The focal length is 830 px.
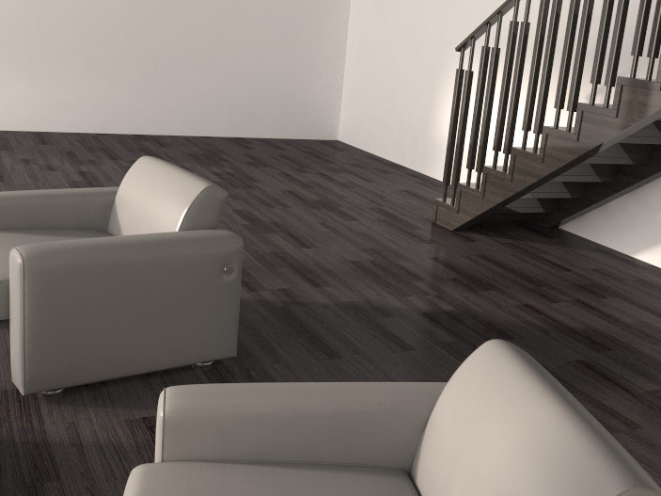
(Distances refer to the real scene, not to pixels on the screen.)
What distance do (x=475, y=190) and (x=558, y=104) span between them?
3.20ft

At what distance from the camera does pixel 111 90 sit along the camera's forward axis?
28.3 ft

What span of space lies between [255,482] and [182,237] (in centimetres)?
150

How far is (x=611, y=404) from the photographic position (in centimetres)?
330

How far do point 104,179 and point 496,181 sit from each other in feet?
10.0

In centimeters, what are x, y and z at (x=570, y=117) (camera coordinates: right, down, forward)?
(140, -76, 478)

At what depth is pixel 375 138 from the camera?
9.00 m

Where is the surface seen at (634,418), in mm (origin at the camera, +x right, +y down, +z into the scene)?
(1186, 665, 3192)

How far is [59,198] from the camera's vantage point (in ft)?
11.9

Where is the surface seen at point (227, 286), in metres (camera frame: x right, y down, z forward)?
(-0.40, 0.15, 3.26)

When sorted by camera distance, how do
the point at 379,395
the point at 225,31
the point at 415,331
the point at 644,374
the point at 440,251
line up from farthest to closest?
1. the point at 225,31
2. the point at 440,251
3. the point at 415,331
4. the point at 644,374
5. the point at 379,395

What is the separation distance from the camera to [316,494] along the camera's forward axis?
1.78 metres

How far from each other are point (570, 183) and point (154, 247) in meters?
3.68

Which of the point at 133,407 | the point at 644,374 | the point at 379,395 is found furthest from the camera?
the point at 644,374

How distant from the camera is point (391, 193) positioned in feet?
23.2

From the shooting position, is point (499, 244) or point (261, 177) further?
point (261, 177)

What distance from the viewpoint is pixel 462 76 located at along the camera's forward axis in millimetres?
5805

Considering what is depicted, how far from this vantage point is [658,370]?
3.69 m

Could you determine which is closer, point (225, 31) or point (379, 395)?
point (379, 395)

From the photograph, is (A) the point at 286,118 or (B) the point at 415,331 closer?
(B) the point at 415,331

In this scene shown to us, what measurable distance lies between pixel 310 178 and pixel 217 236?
4216 millimetres

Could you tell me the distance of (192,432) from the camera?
1.86 meters

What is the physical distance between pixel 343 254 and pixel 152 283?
2.15 meters
